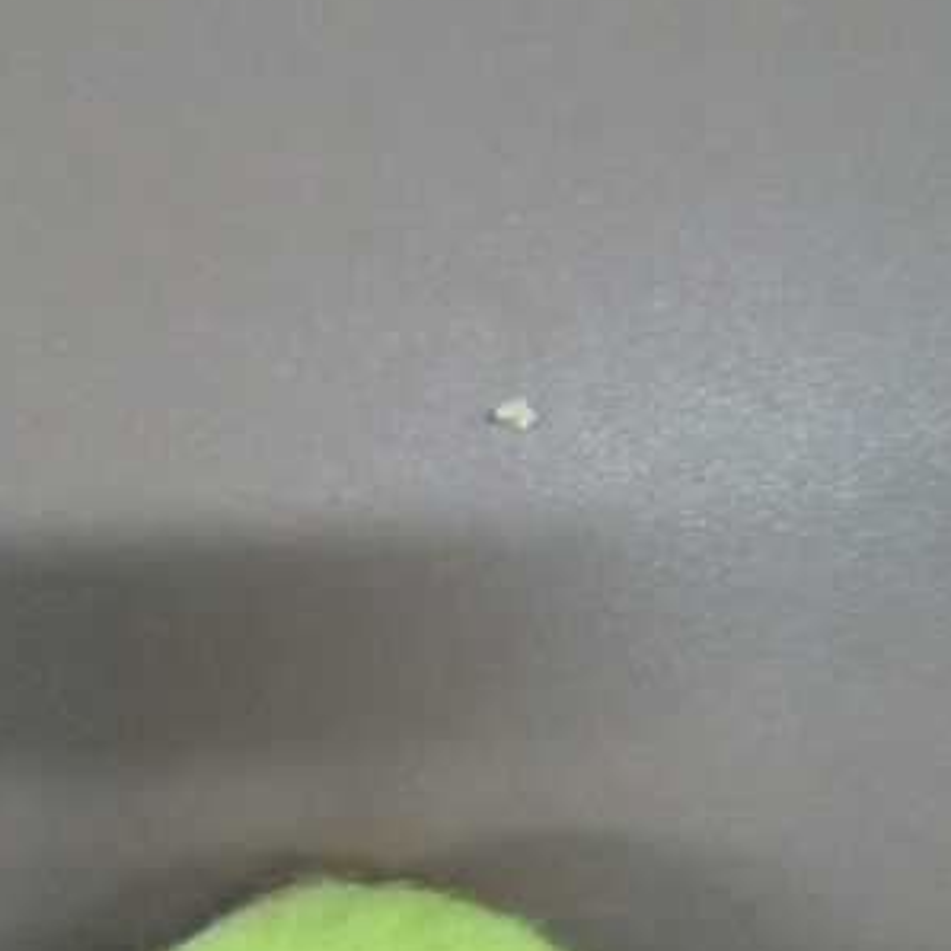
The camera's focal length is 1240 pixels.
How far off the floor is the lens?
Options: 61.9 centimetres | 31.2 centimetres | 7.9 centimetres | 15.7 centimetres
15.7 centimetres

